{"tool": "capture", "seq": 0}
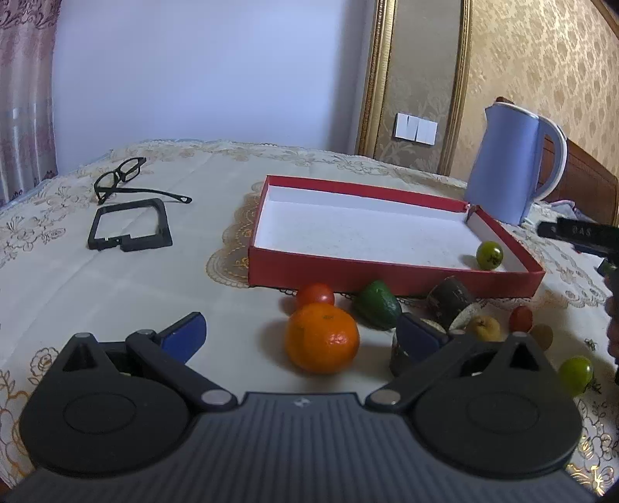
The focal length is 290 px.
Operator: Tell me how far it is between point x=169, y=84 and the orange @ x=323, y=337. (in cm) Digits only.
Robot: 101.0
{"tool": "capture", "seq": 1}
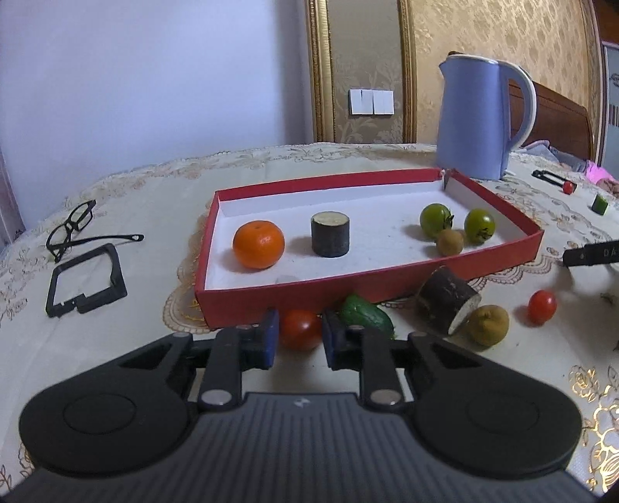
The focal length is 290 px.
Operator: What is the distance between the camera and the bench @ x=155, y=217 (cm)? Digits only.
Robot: 35.9
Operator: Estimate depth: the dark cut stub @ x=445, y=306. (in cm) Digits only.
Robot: 15.9
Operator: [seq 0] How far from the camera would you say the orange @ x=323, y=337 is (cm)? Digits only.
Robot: 14.6
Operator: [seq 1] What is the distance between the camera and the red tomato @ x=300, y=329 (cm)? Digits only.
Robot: 15.8
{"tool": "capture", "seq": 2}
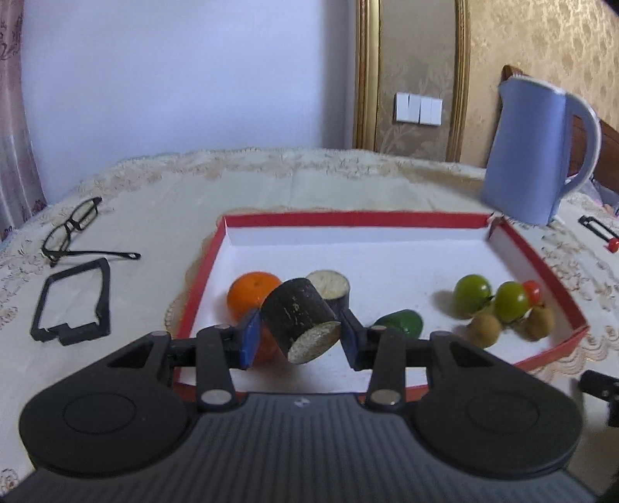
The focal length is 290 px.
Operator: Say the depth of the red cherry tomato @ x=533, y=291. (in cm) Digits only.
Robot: 19.5
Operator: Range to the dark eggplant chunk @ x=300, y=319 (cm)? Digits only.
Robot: 12.6
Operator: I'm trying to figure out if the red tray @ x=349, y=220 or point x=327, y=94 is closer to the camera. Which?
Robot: red tray @ x=349, y=220
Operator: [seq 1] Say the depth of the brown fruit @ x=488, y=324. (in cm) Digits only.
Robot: 14.4
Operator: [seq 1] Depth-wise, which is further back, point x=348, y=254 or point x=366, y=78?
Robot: point x=366, y=78
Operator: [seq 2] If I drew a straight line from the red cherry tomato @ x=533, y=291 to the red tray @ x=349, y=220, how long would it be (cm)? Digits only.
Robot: 19.6
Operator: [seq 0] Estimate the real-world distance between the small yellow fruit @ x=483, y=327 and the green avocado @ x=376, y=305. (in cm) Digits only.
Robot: 8.4
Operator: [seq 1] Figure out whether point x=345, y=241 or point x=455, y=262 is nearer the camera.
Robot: point x=455, y=262
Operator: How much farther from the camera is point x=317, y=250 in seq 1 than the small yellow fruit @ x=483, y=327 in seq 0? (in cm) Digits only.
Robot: 7.5
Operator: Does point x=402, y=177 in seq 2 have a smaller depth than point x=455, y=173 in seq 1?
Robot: no
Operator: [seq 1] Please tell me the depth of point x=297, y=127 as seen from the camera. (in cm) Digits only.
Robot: 94.7
